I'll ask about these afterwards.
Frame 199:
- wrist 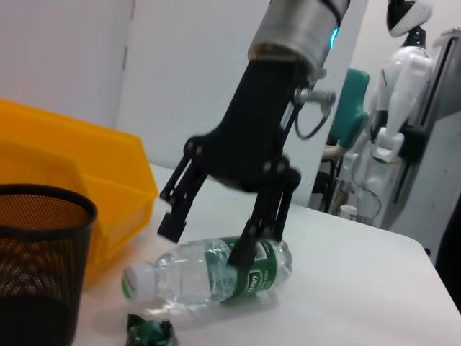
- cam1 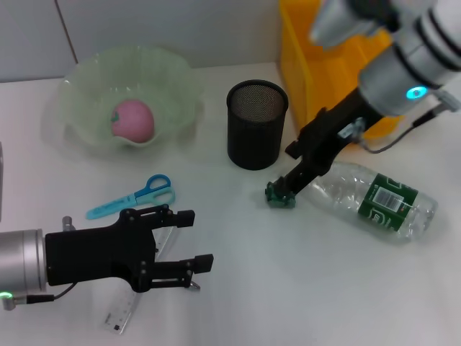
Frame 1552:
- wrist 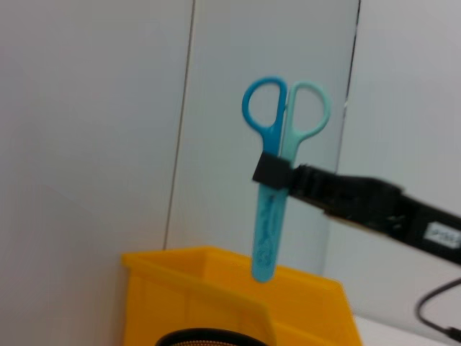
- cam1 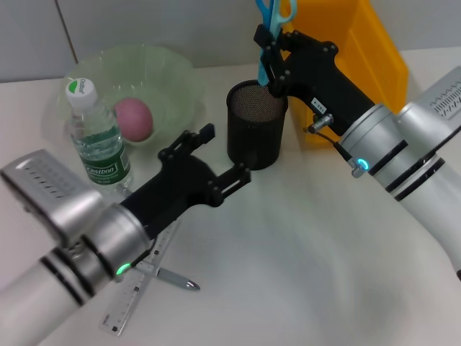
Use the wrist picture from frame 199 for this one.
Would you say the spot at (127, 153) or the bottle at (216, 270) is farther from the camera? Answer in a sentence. Between the bottle at (216, 270) and the spot at (127, 153), the one that lies farther from the camera is the spot at (127, 153).
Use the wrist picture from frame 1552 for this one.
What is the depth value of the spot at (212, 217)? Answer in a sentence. Relative to the camera, the spot at (212, 217) sits at a depth of 56.4 centimetres.
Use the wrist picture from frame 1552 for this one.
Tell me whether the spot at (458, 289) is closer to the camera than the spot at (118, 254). No.
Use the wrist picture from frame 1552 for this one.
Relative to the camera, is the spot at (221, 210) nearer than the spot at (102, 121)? No.
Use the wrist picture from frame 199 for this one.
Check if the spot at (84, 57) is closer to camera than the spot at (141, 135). Yes.
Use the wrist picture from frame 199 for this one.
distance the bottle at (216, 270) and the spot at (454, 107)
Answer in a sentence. Going straight from the bottle at (216, 270) to the spot at (454, 107) covers 168.5 centimetres.
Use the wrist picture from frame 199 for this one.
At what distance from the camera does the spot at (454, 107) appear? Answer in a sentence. Seen from the camera, the spot at (454, 107) lies at a depth of 176.7 centimetres.
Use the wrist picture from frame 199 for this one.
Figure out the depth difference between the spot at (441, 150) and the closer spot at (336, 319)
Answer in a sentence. The extra depth of the spot at (441, 150) over the spot at (336, 319) is 133.8 centimetres.
